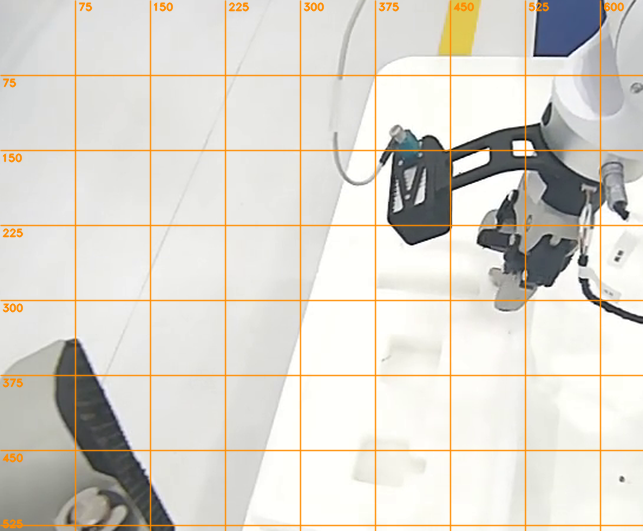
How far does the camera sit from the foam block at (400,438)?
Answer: approx. 1.4 feet
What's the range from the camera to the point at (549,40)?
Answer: approx. 2.6 feet
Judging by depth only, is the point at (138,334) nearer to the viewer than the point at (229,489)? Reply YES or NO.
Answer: NO
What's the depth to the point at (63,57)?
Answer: approx. 7.2 feet
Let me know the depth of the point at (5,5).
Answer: approx. 8.4 feet
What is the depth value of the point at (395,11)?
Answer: approx. 6.4 feet
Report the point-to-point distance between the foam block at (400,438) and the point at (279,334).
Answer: approx. 2.9 feet
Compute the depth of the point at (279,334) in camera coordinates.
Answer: approx. 4.3 feet
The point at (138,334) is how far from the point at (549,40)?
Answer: approx. 3.5 feet
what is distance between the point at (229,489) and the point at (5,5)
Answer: approx. 7.6 feet
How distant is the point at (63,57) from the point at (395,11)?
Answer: approx. 3.8 feet
